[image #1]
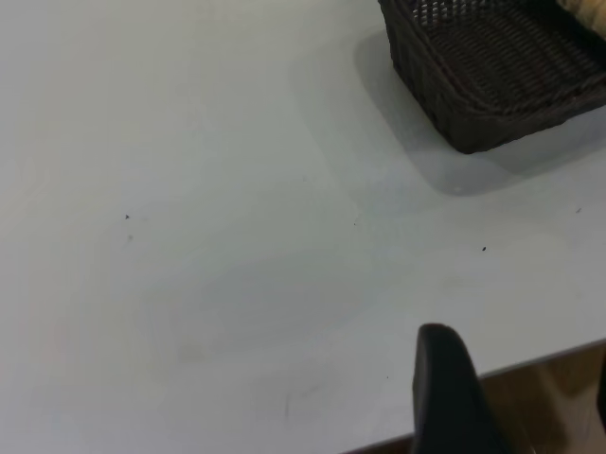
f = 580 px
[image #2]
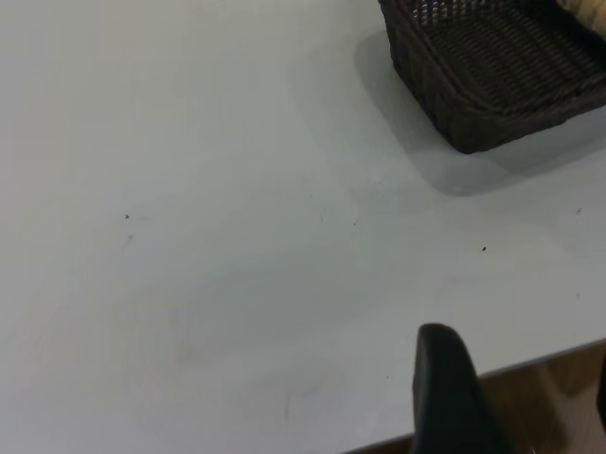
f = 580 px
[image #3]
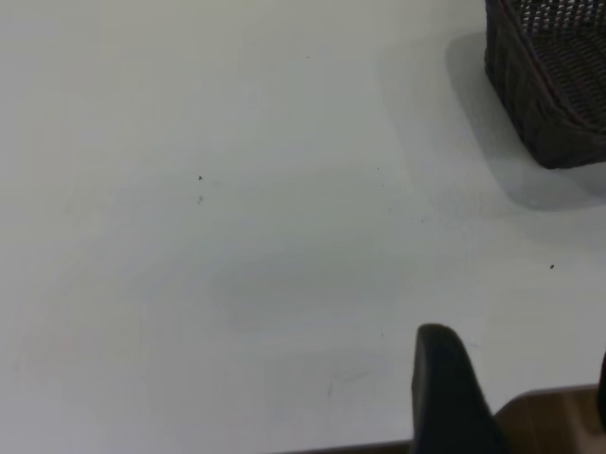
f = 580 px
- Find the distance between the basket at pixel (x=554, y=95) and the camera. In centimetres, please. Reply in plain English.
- Close to 40.8 cm.
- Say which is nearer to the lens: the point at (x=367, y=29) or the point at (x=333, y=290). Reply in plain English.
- It looks like the point at (x=333, y=290) is nearer.
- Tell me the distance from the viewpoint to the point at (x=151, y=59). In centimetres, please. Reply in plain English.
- Somewhere near 56.0 cm.
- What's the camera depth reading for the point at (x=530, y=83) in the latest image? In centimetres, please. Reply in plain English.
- That's 42.7 cm.
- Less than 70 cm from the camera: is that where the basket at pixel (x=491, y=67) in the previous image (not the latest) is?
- Yes
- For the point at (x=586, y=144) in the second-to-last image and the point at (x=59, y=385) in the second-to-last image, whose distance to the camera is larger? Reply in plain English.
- The point at (x=586, y=144) in the second-to-last image, I'd say.
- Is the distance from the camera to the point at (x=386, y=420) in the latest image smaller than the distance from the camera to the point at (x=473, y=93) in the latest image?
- Yes
